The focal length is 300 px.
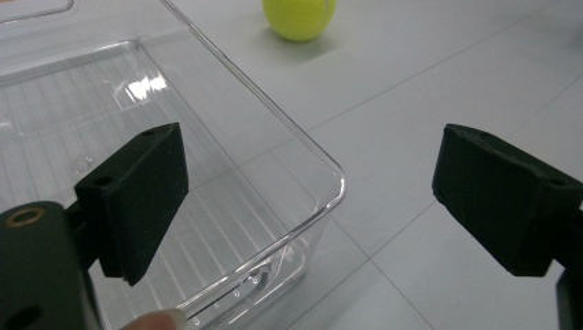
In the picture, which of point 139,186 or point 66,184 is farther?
point 66,184

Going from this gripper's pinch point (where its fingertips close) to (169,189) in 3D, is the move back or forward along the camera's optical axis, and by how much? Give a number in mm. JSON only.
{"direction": "back", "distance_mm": 20}

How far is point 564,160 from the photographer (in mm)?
223

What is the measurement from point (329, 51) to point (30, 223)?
0.882 feet

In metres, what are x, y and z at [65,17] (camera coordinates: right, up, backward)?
(-0.217, 0.142, -0.284)

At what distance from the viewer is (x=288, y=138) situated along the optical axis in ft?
0.684

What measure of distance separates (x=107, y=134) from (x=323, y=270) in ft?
0.531

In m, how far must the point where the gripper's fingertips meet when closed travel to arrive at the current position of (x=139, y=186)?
0.055

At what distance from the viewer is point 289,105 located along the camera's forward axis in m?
0.231

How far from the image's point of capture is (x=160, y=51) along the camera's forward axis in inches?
10.22

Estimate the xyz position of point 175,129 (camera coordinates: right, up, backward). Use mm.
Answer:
(-35, 11, -90)

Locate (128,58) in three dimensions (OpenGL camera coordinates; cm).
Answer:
(-13.7, 9.0, -24.9)

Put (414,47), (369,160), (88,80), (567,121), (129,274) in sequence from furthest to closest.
(414,47)
(567,121)
(88,80)
(369,160)
(129,274)

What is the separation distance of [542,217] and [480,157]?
20 mm

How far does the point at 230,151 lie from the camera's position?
0.641ft

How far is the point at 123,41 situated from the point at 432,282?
302 millimetres

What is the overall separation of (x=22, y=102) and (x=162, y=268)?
16.7 centimetres

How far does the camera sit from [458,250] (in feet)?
0.553

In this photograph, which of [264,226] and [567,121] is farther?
[567,121]

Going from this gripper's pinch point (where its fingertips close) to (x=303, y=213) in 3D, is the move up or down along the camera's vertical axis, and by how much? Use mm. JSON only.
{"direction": "down", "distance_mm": 33}

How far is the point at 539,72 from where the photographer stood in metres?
0.299

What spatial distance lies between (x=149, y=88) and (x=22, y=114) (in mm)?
81

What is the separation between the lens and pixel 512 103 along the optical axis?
26.2 centimetres

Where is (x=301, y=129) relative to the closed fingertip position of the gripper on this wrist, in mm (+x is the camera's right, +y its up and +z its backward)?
(2, 20, -101)

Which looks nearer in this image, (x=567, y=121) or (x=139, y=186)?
(x=139, y=186)

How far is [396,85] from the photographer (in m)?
0.261

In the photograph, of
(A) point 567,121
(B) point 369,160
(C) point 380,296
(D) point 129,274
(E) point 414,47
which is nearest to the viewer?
(D) point 129,274
